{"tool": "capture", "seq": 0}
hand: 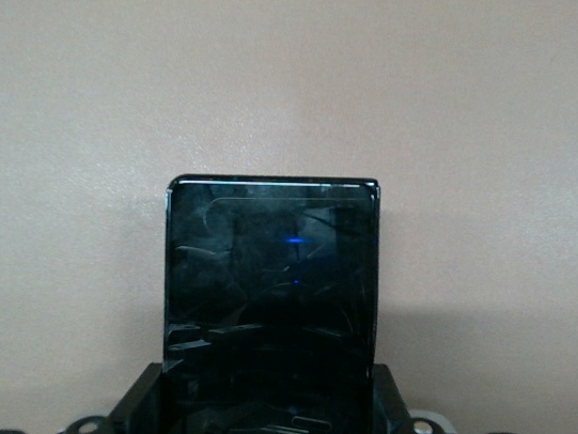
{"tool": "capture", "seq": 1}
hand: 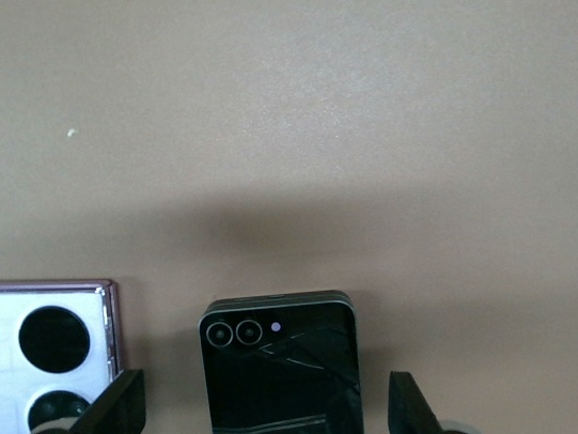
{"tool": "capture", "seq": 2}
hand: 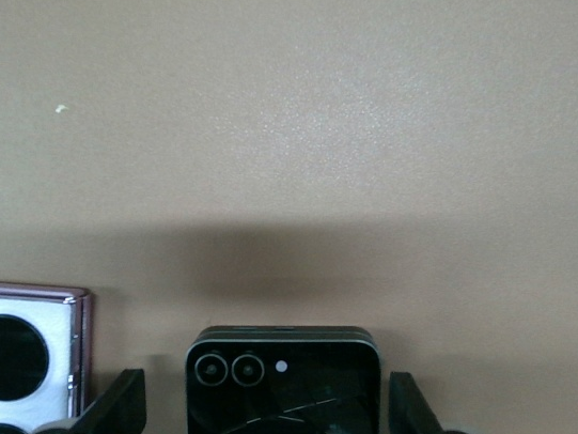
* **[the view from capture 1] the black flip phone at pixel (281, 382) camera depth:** 18.9 cm.
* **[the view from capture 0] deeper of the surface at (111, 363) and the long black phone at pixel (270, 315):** The surface at (111, 363).
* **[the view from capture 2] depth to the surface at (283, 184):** 15.8 cm.
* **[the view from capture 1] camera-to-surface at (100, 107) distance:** 18.6 cm.
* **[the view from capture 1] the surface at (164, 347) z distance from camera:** 20.3 cm.
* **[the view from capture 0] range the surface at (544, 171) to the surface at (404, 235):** 7.1 cm.
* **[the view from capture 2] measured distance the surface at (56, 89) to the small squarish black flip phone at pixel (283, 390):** 14.1 cm.
